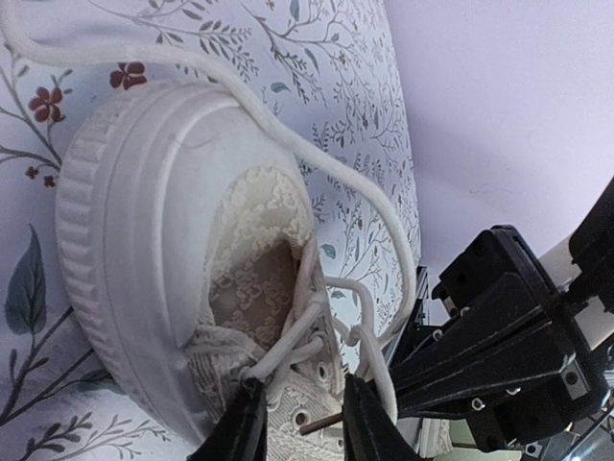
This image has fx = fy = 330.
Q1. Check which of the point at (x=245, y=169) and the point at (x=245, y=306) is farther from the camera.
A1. the point at (x=245, y=306)

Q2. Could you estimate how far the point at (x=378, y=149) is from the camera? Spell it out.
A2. thirty-eight centimetres

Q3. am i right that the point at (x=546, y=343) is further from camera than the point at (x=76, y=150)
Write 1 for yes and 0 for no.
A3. 1

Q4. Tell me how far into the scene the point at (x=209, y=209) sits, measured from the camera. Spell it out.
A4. eight centimetres

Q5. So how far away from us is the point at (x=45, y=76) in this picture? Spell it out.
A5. seven centimetres

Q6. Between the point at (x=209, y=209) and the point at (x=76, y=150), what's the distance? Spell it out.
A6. four centimetres

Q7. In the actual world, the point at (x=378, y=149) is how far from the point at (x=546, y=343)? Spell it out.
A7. thirty-two centimetres

